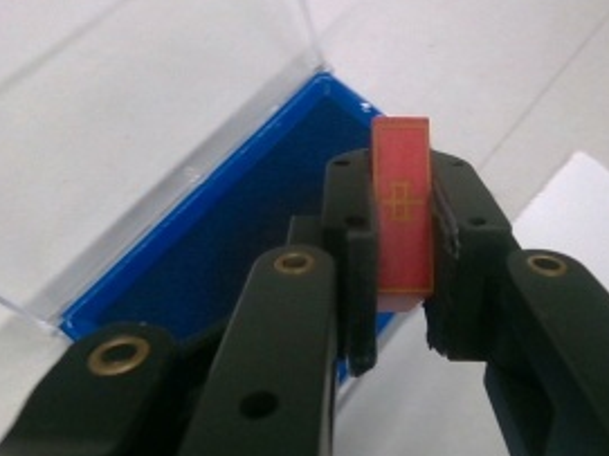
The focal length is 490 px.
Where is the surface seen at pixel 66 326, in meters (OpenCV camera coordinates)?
(-0.073, 0.031, 0.160)

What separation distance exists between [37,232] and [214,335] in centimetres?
14.1

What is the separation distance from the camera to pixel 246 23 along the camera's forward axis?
22.4cm

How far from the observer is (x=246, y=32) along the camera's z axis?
0.729ft

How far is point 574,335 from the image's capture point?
60mm

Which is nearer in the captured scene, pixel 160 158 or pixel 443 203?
pixel 443 203

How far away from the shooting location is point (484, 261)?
0.081m

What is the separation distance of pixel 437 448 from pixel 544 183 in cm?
11.6

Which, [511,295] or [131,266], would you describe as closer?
[511,295]

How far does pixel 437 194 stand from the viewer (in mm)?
96

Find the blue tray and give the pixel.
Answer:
(223, 225)

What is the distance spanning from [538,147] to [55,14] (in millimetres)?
217

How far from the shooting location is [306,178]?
0.595ft

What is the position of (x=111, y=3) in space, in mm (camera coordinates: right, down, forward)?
(-84, -99, 227)

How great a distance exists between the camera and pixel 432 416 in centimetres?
16.4

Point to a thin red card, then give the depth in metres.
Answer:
(401, 207), 0.101 metres

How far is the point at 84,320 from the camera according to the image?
0.162m

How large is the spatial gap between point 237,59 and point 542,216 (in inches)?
5.75
